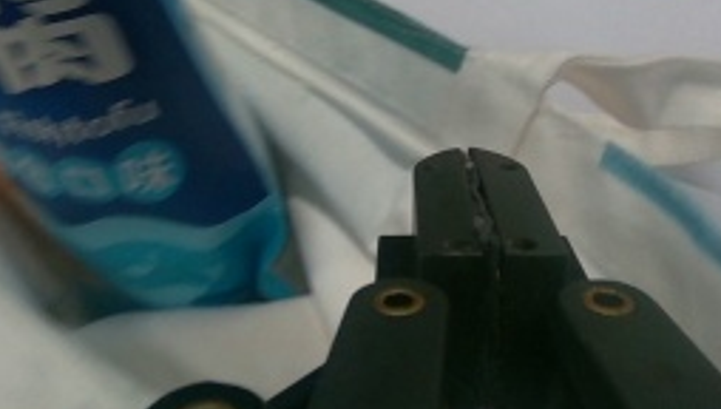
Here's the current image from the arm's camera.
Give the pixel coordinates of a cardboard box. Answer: I'd need a view that shows the cardboard box, and this one doesn't.
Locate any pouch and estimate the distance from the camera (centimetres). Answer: x=26, y=69, 13 cm
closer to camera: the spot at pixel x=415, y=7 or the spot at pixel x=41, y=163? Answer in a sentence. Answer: Of the spot at pixel x=41, y=163 and the spot at pixel x=415, y=7, the one nearer the lens is the spot at pixel x=41, y=163.
